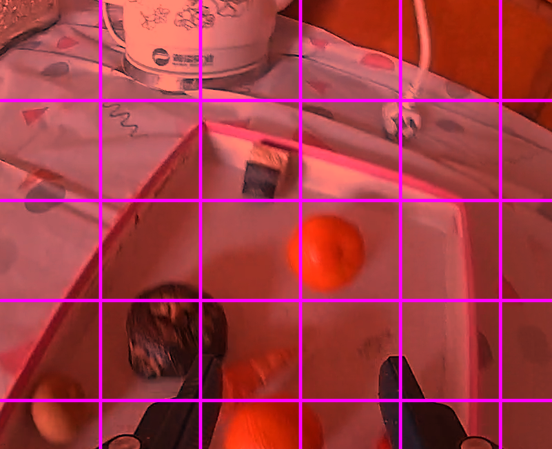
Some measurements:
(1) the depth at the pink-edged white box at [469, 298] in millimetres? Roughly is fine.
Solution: 204 millimeters.
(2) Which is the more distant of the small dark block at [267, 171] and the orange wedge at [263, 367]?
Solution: The small dark block.
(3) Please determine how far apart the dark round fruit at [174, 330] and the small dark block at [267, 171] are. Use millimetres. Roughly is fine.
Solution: 118 millimeters.
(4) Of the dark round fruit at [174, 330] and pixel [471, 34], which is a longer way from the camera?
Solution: Pixel [471, 34].
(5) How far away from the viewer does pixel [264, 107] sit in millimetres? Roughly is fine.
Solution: 332 millimeters.
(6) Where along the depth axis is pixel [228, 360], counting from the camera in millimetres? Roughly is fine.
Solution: 190 millimeters.
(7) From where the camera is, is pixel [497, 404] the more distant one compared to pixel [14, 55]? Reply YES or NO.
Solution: NO.
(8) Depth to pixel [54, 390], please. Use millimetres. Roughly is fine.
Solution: 143 millimeters.
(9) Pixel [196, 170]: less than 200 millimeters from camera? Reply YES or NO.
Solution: NO.
